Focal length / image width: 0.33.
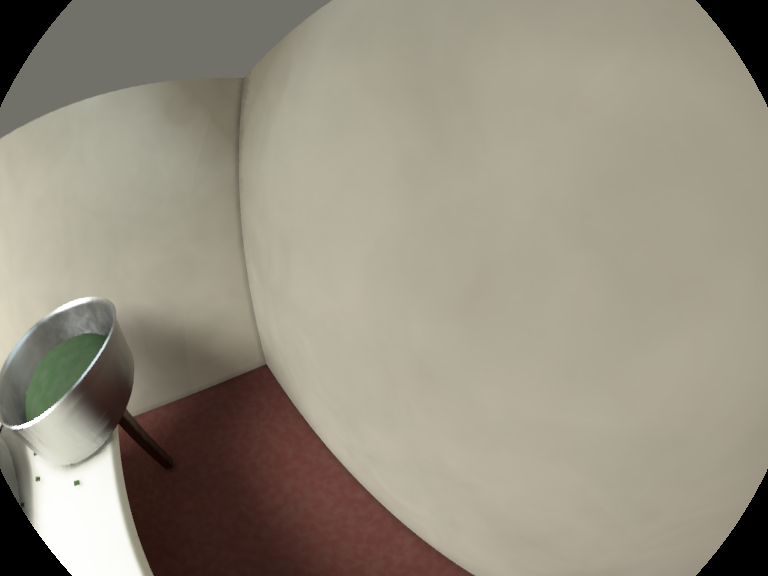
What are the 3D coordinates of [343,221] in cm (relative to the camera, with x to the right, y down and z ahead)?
(-8.6, -14.1, 52.6)

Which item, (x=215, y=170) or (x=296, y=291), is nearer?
(x=296, y=291)

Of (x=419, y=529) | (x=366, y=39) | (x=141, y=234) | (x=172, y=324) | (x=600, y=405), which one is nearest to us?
(x=600, y=405)

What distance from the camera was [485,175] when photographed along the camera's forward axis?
0.284 meters

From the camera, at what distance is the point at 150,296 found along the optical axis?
0.957 metres

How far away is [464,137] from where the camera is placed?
285 millimetres

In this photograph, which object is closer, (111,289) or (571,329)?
(571,329)

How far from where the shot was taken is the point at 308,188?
0.599m

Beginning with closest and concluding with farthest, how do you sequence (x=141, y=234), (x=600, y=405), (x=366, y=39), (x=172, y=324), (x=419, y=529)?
(x=600, y=405) → (x=366, y=39) → (x=419, y=529) → (x=141, y=234) → (x=172, y=324)

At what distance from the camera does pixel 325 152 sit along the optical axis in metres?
0.509

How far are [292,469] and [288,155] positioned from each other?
142.9 centimetres

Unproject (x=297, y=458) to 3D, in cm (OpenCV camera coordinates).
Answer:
(-47.2, 93.0, 112.6)

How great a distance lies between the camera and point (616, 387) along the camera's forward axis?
0.210m

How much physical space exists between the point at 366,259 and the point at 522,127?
364 mm

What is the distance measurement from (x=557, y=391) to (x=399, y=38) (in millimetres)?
601

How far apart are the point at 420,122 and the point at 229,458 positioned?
165.5 cm

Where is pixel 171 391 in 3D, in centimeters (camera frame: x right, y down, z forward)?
(-141.3, 68.8, 118.8)

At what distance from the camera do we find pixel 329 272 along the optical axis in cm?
62.5

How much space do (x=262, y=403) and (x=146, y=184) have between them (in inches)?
56.16

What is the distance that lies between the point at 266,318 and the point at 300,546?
119.4 cm

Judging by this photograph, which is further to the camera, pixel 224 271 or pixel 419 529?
pixel 224 271

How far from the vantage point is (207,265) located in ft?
3.808

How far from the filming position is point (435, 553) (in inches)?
27.93
